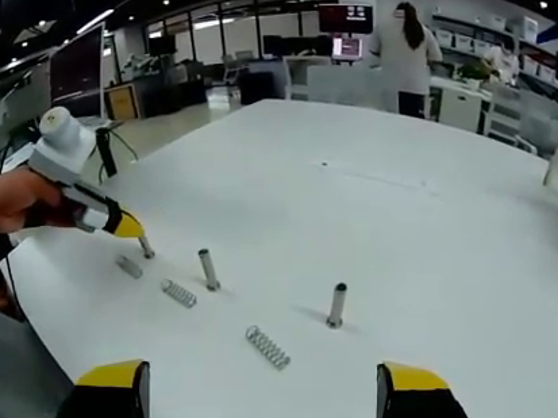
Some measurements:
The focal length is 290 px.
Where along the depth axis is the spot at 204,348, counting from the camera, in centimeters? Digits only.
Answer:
26.2
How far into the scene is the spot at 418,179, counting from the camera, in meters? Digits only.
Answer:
0.559
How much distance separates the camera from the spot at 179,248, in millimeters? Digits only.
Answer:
401
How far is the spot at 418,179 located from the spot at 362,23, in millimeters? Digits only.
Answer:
3088
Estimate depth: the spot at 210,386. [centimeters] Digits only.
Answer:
22.5
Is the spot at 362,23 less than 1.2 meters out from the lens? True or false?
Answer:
false
